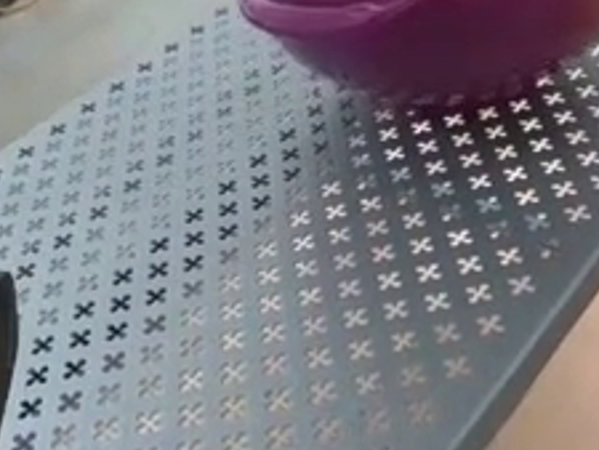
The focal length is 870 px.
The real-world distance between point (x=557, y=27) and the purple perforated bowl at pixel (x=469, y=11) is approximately 0.030 metres.
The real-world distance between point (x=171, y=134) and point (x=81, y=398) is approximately 0.119 metres.
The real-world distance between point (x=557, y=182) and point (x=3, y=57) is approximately 2.549 metres.
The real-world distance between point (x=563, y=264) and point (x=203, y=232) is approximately 0.108 metres.
